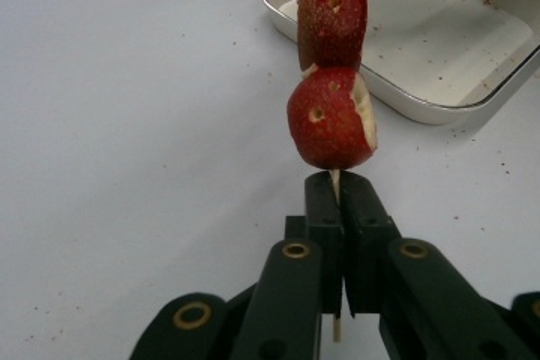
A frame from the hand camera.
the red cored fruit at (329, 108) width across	0.02 m
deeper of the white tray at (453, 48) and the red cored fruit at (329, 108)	the white tray
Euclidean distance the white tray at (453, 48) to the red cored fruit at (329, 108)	0.17 m
